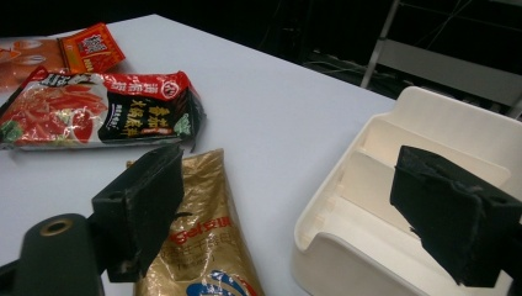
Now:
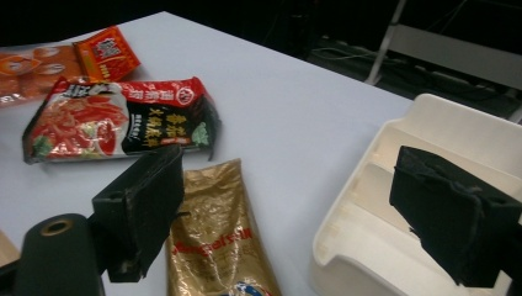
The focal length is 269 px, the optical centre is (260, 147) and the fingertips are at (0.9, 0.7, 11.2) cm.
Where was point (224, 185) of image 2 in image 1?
[205, 174]
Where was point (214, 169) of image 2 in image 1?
[195, 159]
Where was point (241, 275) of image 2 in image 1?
[217, 264]
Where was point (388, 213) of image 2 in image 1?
[377, 208]
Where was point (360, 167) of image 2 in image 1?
[346, 156]
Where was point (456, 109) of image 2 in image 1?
[442, 102]
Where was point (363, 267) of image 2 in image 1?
[347, 244]
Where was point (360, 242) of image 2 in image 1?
[346, 233]
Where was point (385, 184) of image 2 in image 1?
[374, 178]
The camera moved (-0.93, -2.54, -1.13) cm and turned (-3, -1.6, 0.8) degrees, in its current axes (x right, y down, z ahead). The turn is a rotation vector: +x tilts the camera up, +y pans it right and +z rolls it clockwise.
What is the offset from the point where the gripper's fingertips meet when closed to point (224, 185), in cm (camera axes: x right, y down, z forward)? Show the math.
In image 1: (205, 174)
Lens distortion: small
Corrected for the turn = (205, 174) rotated by (3, 1.6, -0.8) degrees = (213, 160)
Parallax in y = 160 - 185 = -25 px
Pixels from centre = 160 - 147 = 13 px
Depth = (focal length × move down - pixels from centre × move ahead) / parallax = (269 × (-2.54) - 13 × (-1.13)) / (-25) = (-683.26 - (-14.69)) / (-25) = -668.57 / (-25) = 26.7 cm
Right of the camera = (x - centre x) × depth / focal length = (224 - 260) × 26.7 / 269 = -3.6 cm
Down from the camera = (y - centre y) × depth / focal length = (185 - 147) × 26.7 / 269 = 3.8 cm
Offset = (right, down, depth) - fingertips = (-3.6, 3.8, 26.7) - (0.9, 0.7, 11.2) = (-4.5, 3.1, 15.5) cm
Is that point where the fingertips would close? no
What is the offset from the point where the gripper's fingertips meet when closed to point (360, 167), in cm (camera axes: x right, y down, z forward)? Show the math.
In image 1: (346, 156)
Lens distortion: small
Corrected for the turn = (346, 156) rotated by (3, 1.6, -0.8) degrees = (354, 141)
Parallax in y = 141 - 167 = -26 px
Pixels from centre = 141 - 147 = -6 px
Depth = (focal length × move down - pixels from centre × move ahead) / parallax = (269 × (-2.54) - (-6) × (-1.13)) / (-26) = (-683.26 - 6.78) / (-26) = -690.04 / (-26) = 26.5 cm
Right of the camera = (x - centre x) × depth / focal length = (360 - 260) × 26.5 / 269 = 9.9 cm
Down from the camera = (y - centre y) × depth / focal length = (167 - 147) × 26.5 / 269 = 2.0 cm
Offset = (right, down, depth) - fingertips = (9.9, 2.0, 26.5) - (0.9, 0.7, 11.2) = (9.0, 1.3, 15.3) cm
Is that point where the fingertips would close? no
